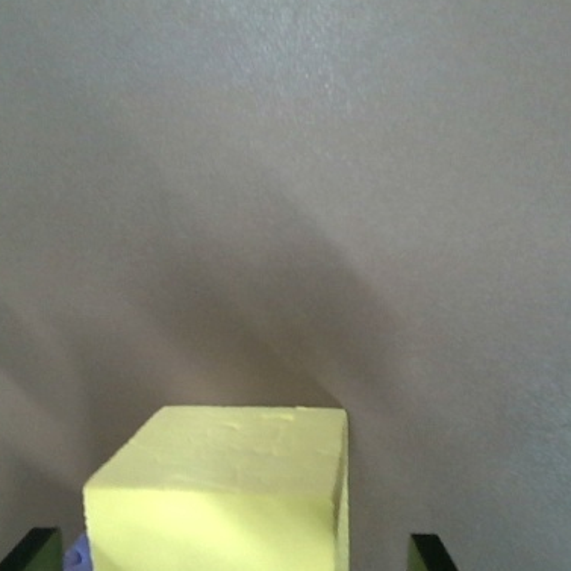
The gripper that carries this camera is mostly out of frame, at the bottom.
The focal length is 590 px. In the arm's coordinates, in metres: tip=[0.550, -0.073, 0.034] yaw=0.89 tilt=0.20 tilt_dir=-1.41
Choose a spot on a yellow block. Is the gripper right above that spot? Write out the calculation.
Yellow block: pixel (218, 512)
Spot straight below the gripper: (236, 563)
Offset right in the picture ≈ 0.001 m
Offset up in the picture ≈ 0.026 m
Picture right, in the arm's axes = (cos(yaw), sin(yaw)) = (cos(0.89), sin(0.89)) = (0.629, 0.777)
Picture up, in the arm's axes = (-sin(yaw), cos(yaw)) = (-0.777, 0.629)
Move = offset right × picture right + offset up × picture up = 0.001 × (0.629, 0.777) + 0.026 × (-0.777, 0.629) = (-0.020, 0.017) m
Goal = tip + move = (0.550, -0.073) + (-0.020, 0.017) = (0.530, -0.056) m
Distance to move = √((-0.020)² + 0.017²) = 0.026 m
Lined up (within 0.02 m)? 0.026 ≥ 0.02, so no
